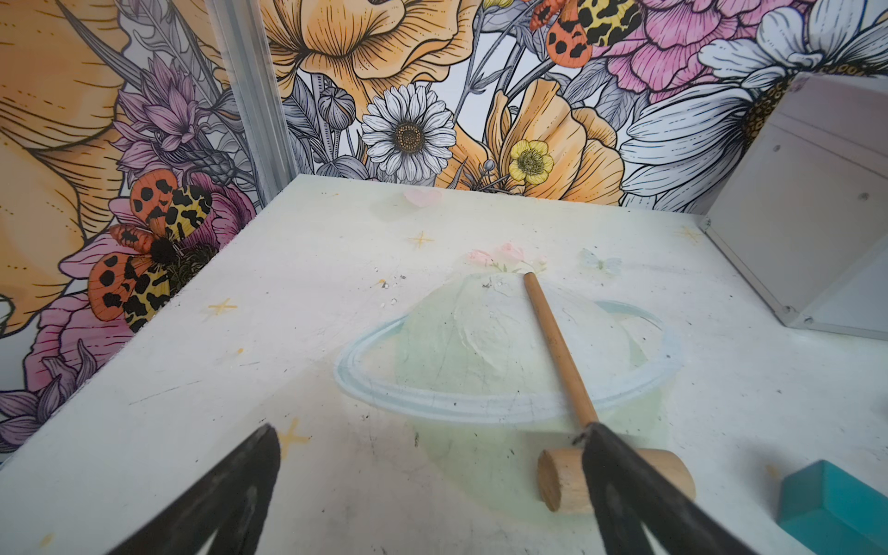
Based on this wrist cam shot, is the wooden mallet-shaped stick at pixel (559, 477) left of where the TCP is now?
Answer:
No
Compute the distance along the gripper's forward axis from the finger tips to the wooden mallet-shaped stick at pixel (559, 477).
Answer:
3.5 centimetres
